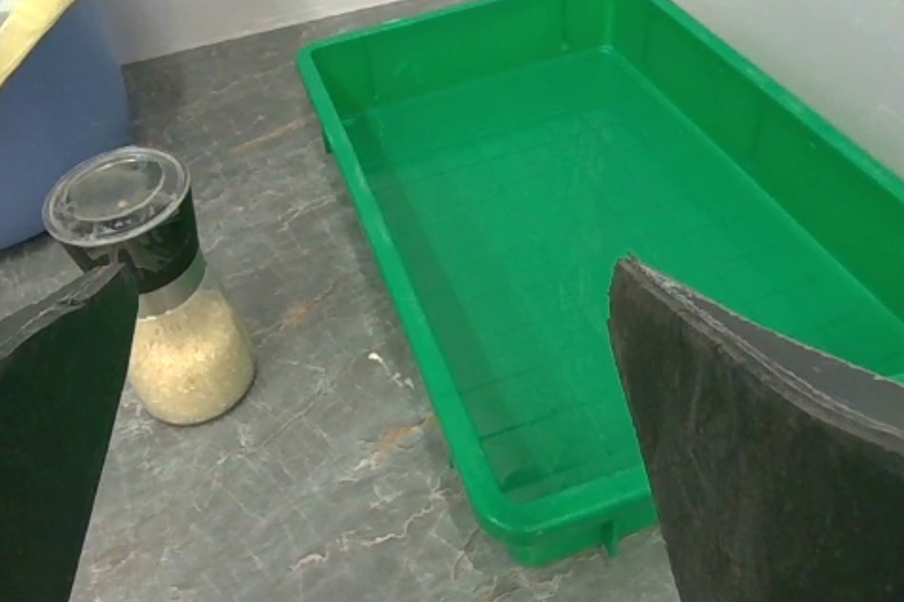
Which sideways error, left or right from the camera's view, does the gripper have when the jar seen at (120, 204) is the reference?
Right.
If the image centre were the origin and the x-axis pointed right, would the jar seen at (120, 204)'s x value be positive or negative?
Negative.
